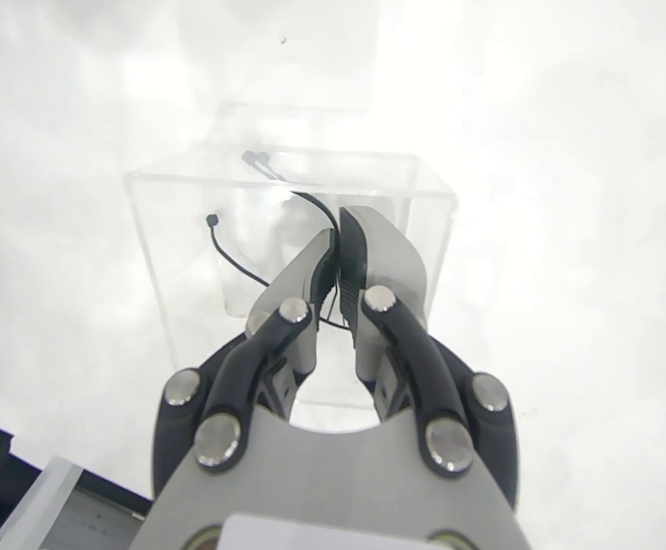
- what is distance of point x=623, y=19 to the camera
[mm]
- 83 millimetres, roughly.
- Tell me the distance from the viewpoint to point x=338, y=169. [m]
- Maybe 0.116 metres.
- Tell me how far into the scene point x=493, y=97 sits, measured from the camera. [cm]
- 9.8 centimetres from the camera.
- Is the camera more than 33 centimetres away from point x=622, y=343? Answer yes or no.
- No.
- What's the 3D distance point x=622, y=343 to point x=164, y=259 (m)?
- Best guess: 0.231 metres.
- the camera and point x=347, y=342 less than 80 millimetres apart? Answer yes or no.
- No.
